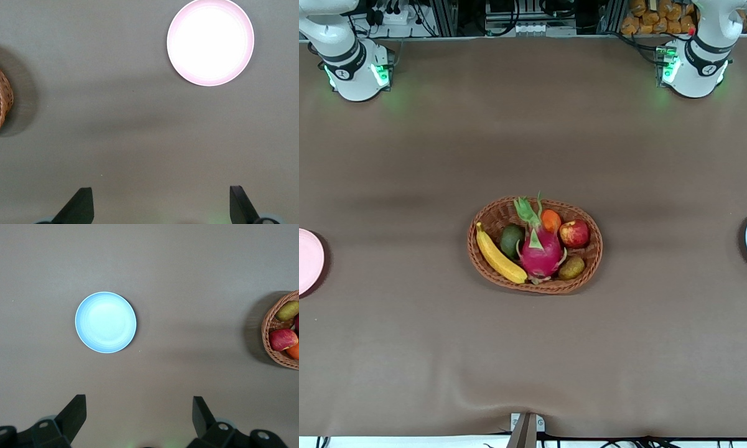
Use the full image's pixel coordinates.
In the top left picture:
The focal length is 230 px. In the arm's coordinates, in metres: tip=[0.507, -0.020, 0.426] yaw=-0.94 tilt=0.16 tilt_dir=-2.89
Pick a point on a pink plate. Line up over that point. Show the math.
Pink plate: pixel (211, 41)
Spot straight below the gripper: (181, 84)
Offset right in the picture ≈ 0.070 m
Offset up in the picture ≈ 0.101 m
Picture right, in the arm's axes = (cos(yaw), sin(yaw)) = (cos(-0.94), sin(-0.94)) = (0.590, -0.808)
Picture up, in the arm's axes = (-sin(yaw), cos(yaw)) = (0.808, 0.590)
Move = offset right × picture right + offset up × picture up = 0.070 × (0.590, -0.808) + 0.101 × (0.808, 0.590) = (0.123, 0.003) m
New position = tip + move = (0.507, -0.020) + (0.123, 0.003) = (0.630, -0.017) m
Length of the move = √(0.123² + 0.003²) = 0.123 m
Lined up already (within 0.02 m)? 0.123 ≥ 0.02, so no
